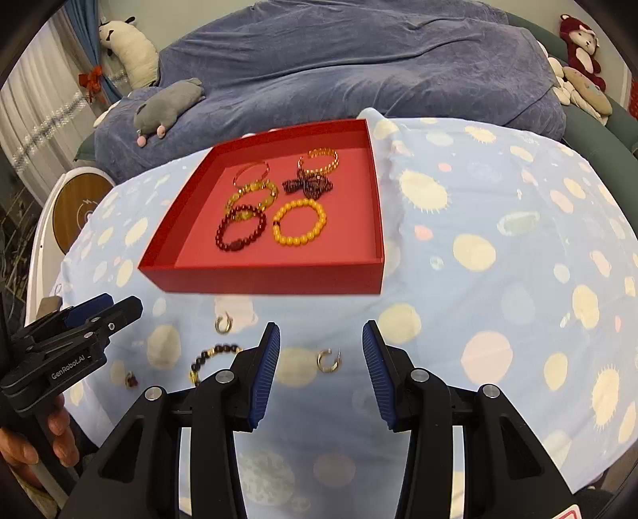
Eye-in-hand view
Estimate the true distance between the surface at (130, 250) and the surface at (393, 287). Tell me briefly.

I'd say 0.387 meters.

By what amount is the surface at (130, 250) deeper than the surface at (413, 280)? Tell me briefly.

Close to 0.111 meters.

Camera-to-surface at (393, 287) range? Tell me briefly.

The depth is 0.203 meters.

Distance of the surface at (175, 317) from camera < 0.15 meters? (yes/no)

no

